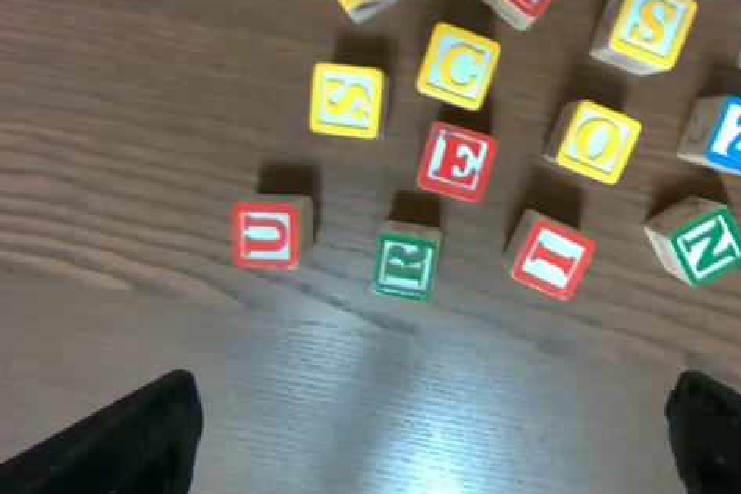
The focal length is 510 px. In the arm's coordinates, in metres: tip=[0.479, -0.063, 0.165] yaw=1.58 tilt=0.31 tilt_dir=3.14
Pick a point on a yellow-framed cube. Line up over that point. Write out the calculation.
Yellow-framed cube: pixel (462, 54)
Spot straight below the gripper: (427, 249)
Offset right in the picture ≈ 0.015 m
Offset up in the picture ≈ 0.086 m
Picture right, in the arm's axes = (cos(yaw), sin(yaw)) = (cos(1.58), sin(1.58)) = (-0.009, 1.000)
Picture up, in the arm's axes = (-sin(yaw), cos(yaw)) = (-1.000, -0.009)
Move = offset right * picture right + offset up * picture up = 0.015 * (-0.009, 1.000) + 0.086 * (-1.000, -0.009) = (-0.086, 0.014) m
New position = tip + move = (0.479, -0.063) + (-0.086, 0.014) = (0.393, -0.049) m
Length of the move = sqrt((-0.086)^2 + 0.014^2) = 0.087 m
Already lined up (within 0.02 m)? 0.087 >= 0.02, so no
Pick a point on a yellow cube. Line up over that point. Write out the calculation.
Yellow cube: pixel (348, 87)
Spot straight below the gripper: (427, 249)
Offset right in the picture ≈ -0.035 m
Offset up in the picture ≈ 0.072 m
Picture right, in the arm's axes = (cos(yaw), sin(yaw)) = (cos(1.58), sin(1.58)) = (-0.009, 1.000)
Picture up, in the arm's axes = (-sin(yaw), cos(yaw)) = (-1.000, -0.009)
Move = offset right * picture right + offset up * picture up = -0.035 * (-0.009, 1.000) + 0.072 * (-1.000, -0.009) = (-0.072, -0.036) m
New position = tip + move = (0.479, -0.063) + (-0.072, -0.036) = (0.407, -0.099) m
Length of the move = sqrt((-0.072)^2 + (-0.036)^2) = 0.080 m
Already lined up (within 0.02 m)? 0.080 >= 0.02, so no
